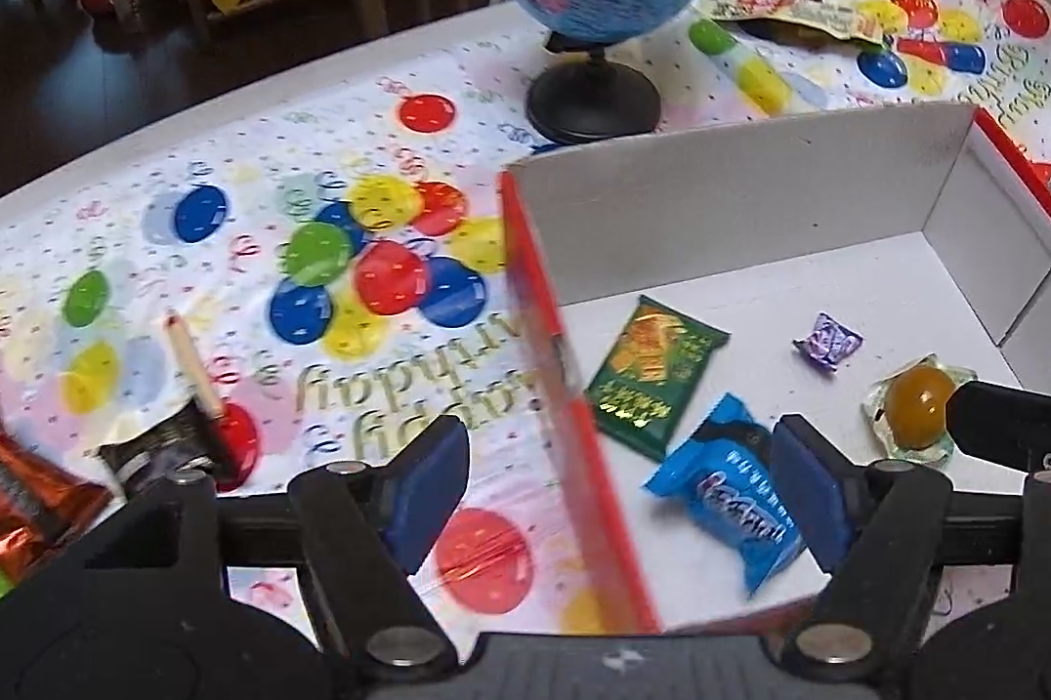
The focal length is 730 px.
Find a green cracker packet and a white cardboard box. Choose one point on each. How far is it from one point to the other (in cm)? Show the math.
Green cracker packet: pixel (641, 391), depth ≈ 35.9 cm
White cardboard box: pixel (912, 224), depth ≈ 45.8 cm
Difference across the image ≈ 20.3 cm
Depth difference = 45.8 - 35.9 = 9.9 cm
Distance = √(difference across the image² + depth difference²) = √(20.3² + 9.9²) = 22.6 cm
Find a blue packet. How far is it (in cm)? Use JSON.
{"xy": [717, 474], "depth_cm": 29.9}
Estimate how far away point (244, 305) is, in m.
0.388
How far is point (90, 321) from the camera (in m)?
0.366
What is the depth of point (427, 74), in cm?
54.2
